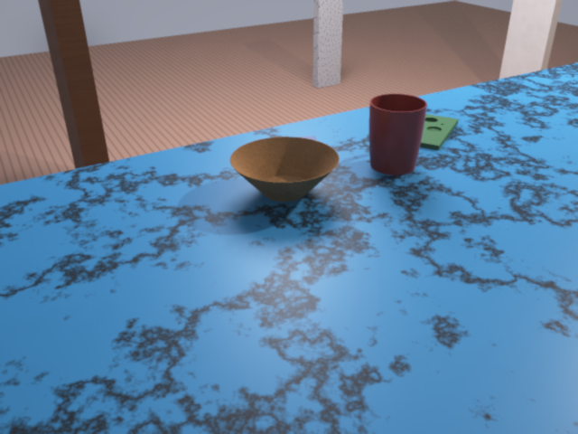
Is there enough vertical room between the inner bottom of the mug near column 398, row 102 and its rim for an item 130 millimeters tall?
No.
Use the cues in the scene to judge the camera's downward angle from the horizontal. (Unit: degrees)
30
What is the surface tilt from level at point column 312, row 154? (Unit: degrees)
50
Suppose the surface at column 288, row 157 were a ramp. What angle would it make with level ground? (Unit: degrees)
49
